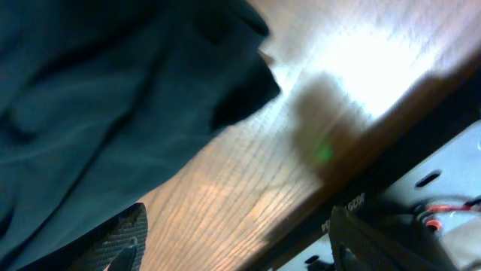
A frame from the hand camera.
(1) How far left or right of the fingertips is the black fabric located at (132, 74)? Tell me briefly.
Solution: For the black fabric located at (132, 74): 6.4cm to the left.
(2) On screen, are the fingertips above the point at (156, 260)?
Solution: Yes.
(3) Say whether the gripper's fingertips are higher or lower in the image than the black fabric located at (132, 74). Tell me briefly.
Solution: The gripper's fingertips are lower in the image.
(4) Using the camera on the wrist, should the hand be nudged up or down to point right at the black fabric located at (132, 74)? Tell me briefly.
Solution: Up from the camera's view.
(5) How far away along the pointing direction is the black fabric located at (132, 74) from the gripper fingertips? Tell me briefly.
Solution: 7.6cm forward.
